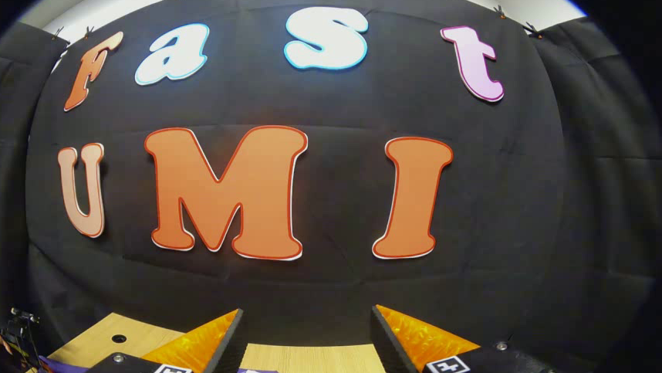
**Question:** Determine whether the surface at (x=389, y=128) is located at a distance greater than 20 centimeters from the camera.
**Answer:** Yes.

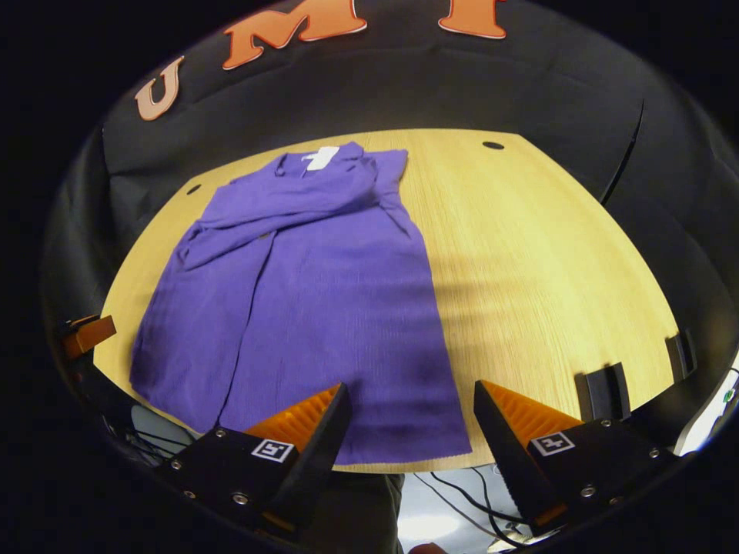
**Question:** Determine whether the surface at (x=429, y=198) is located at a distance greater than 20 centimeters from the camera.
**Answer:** Yes.

